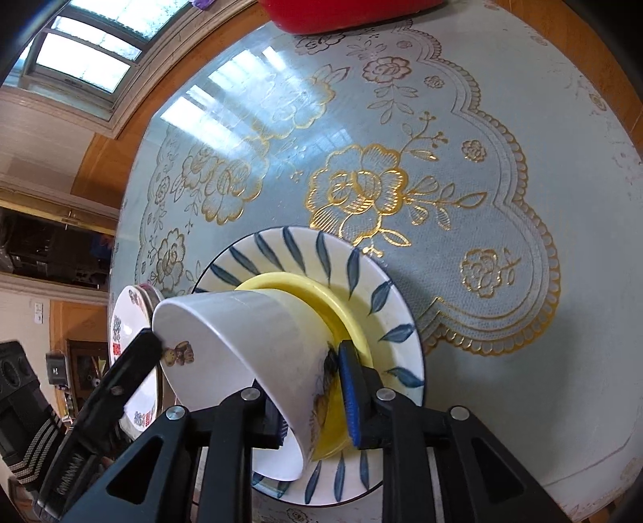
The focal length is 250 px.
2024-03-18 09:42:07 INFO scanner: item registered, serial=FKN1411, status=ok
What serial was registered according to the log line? The registered serial was FKN1411.
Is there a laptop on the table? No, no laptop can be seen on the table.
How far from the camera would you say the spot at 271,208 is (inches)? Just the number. 8.7
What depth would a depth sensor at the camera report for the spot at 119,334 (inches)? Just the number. 11.4
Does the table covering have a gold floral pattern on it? Yes, there are gold flowers on the table covering.
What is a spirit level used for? A spirit level is used to check whether a surface is perfectly horizontal or vertical.
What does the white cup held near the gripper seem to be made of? Glazed ceramic
